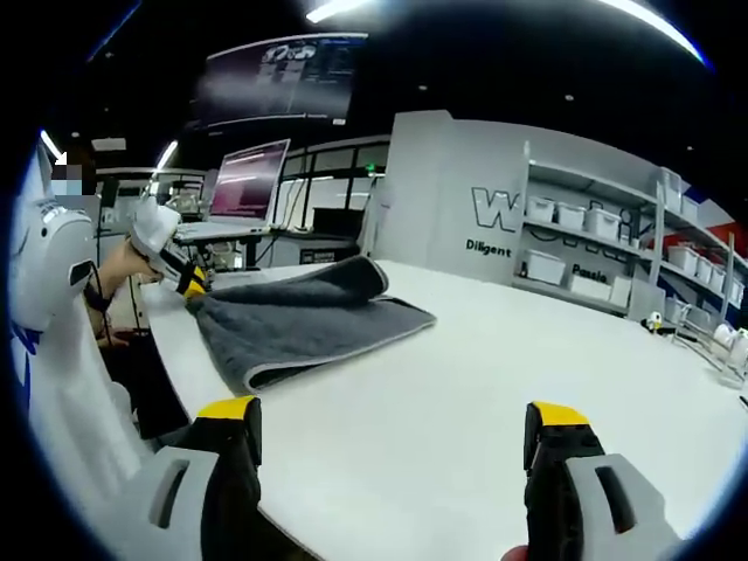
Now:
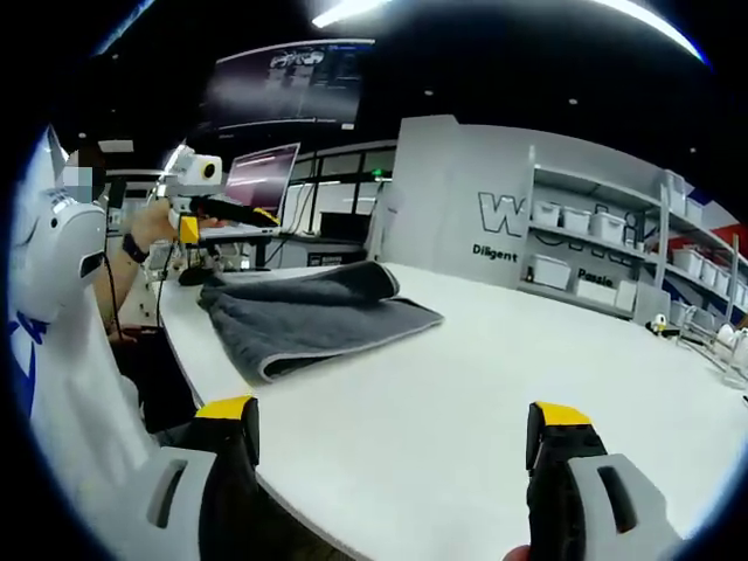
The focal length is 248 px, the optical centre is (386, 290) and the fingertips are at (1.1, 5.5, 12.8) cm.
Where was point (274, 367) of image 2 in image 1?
[260, 378]
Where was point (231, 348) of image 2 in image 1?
[217, 357]
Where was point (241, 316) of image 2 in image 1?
[227, 321]
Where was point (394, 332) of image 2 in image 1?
[385, 335]
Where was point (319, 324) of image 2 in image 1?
[307, 327]
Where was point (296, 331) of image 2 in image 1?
[283, 336]
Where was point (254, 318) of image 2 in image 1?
[239, 324]
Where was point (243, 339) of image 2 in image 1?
[228, 348]
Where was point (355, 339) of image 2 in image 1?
[344, 345]
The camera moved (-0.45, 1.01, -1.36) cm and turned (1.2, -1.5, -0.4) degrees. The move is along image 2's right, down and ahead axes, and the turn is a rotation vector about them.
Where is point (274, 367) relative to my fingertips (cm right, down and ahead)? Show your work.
Match in image 1: (260, 378)
Lens distortion: too large to triangulate
Estimated depth ~ 22.6 cm
Right of the camera ~ -11.4 cm
Down from the camera ~ 7.8 cm
Offset = (right, down, depth) - fingertips = (-11.4, 7.8, 22.6) - (1.1, 5.5, 12.8) = (-12.5, 2.3, 9.8) cm
Between the fingers? no
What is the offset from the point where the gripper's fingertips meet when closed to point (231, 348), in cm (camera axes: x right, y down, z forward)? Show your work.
Match in image 1: (217, 357)
Lens distortion: too large to triangulate
Estimated depth ~ 23.0 cm
Right of the camera ~ -17.1 cm
Down from the camera ~ 6.4 cm
Offset = (right, down, depth) - fingertips = (-17.1, 6.4, 23.0) - (1.1, 5.5, 12.8) = (-18.2, 0.9, 10.2) cm
Between the fingers? no
